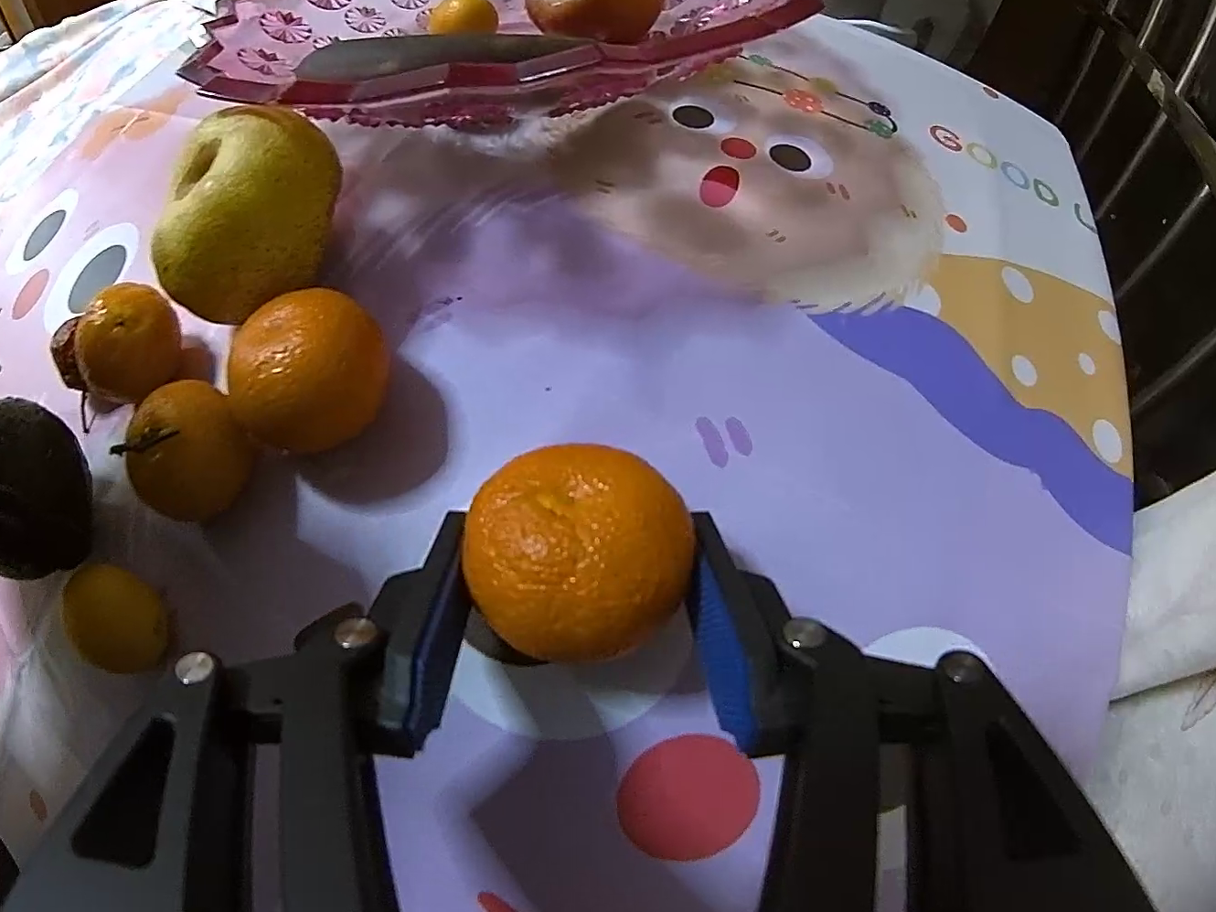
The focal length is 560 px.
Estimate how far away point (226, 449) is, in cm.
12.3
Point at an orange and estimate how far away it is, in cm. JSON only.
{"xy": [577, 541], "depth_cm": 9.1}
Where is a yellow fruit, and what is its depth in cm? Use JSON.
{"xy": [242, 227], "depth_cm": 12.7}
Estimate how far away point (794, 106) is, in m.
0.222
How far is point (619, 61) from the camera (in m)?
0.119
